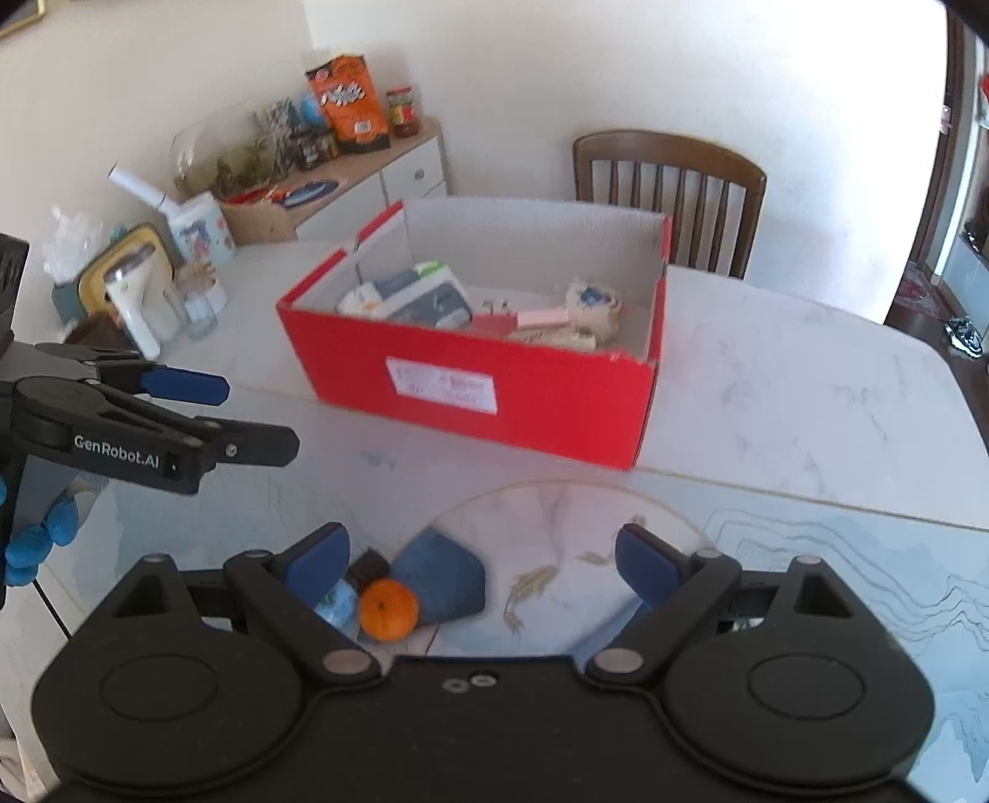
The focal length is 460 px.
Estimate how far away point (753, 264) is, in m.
1.017
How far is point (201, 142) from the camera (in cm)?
68.4
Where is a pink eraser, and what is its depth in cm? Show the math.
Location: (537, 319)
Endpoints: (517, 321), (568, 316)
Span in pixels = √((568 − 517)² + (321 − 316)²) = 51 px
Real span ≈ 4.0 cm
Depth = focal length × real span ÷ span in pixels = 460 × 4.0 ÷ 51 = 36.1 cm
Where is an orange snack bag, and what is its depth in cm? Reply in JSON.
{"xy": [341, 84], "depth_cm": 82.1}
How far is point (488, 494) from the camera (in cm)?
32.5
